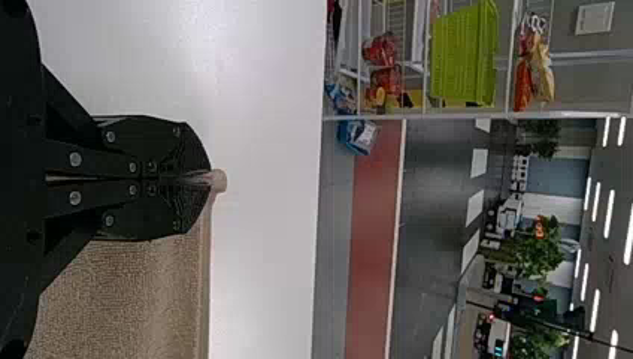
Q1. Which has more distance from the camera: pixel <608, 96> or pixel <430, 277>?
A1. pixel <430, 277>

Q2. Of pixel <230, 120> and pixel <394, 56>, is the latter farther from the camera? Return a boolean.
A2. true

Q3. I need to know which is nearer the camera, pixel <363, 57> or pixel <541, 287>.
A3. pixel <363, 57>

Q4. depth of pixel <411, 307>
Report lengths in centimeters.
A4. approximately 368 cm

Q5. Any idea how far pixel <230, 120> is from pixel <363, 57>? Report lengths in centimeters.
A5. approximately 117 cm

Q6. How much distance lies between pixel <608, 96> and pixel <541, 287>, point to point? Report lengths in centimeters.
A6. approximately 820 cm

